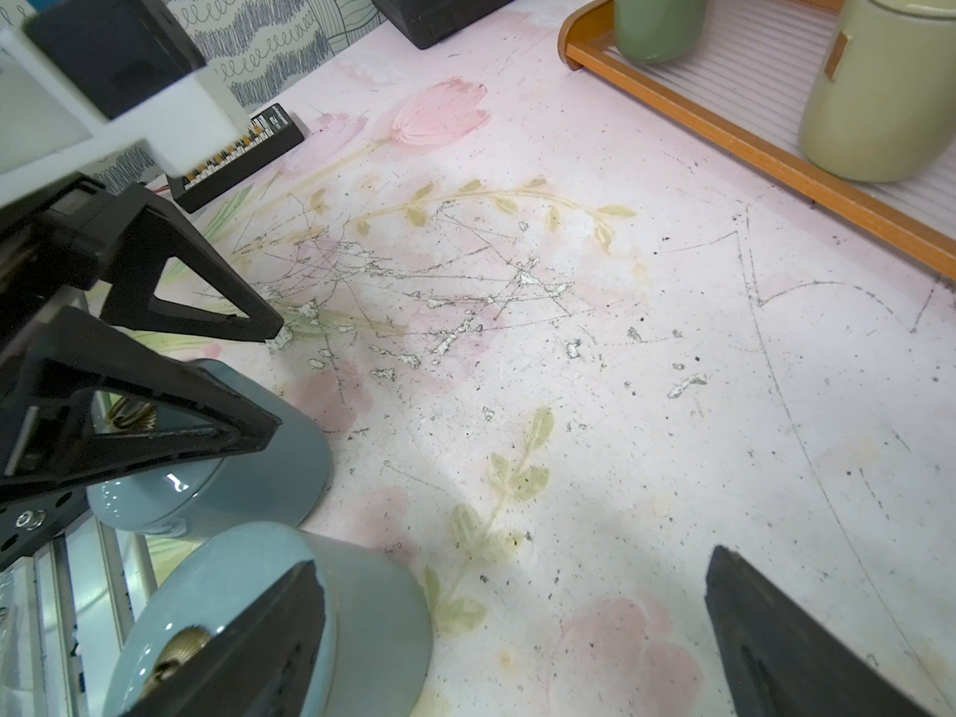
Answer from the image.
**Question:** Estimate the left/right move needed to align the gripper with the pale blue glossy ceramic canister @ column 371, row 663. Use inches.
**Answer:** 2.0 inches to the left

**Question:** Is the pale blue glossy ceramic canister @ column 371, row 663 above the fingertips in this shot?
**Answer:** no

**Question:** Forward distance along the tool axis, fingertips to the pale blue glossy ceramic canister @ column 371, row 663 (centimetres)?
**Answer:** 1.9 centimetres

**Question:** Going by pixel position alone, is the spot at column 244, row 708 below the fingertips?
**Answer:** yes

